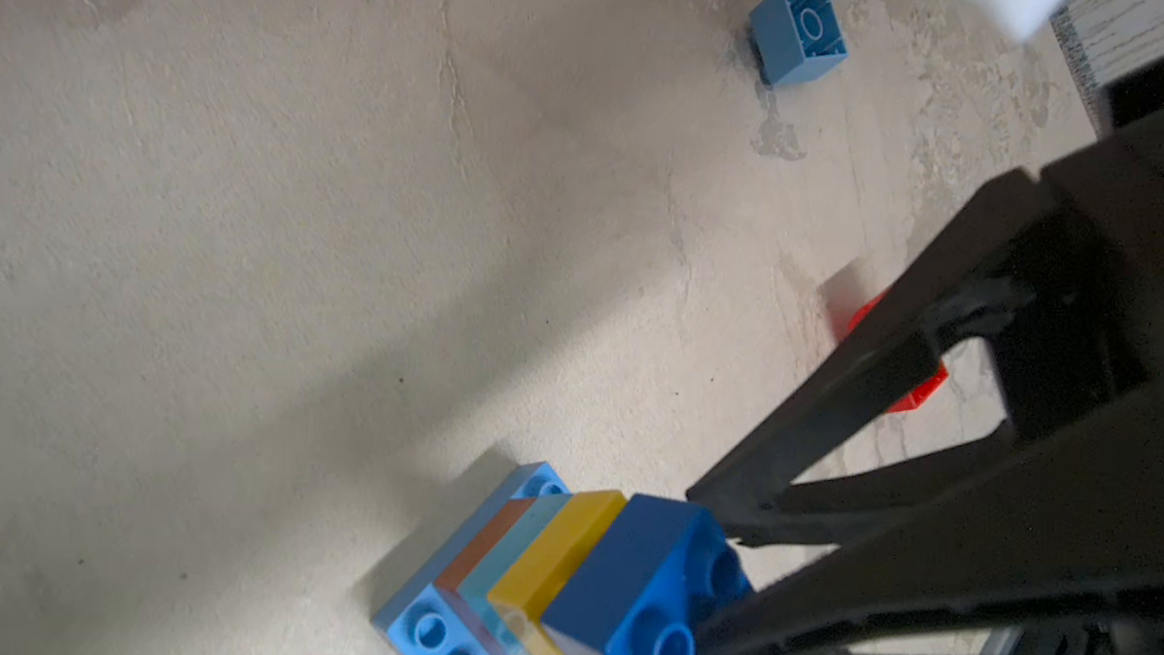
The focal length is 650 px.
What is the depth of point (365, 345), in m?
0.188
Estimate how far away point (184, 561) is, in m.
0.159
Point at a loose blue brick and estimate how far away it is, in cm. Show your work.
Location: (797, 37)
Endpoints: (753, 46), (837, 22)
Apparent size = √((837 - 753)² + (46 - 22)²) = 87 px
Actual size ≈ 4.0 cm
Depth = focal length × actual size / apparent size = 650 × 4.0 / 87 = 29.9 cm
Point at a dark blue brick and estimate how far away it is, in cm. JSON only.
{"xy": [640, 606], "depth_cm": 11.5}
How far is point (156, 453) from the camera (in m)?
0.159
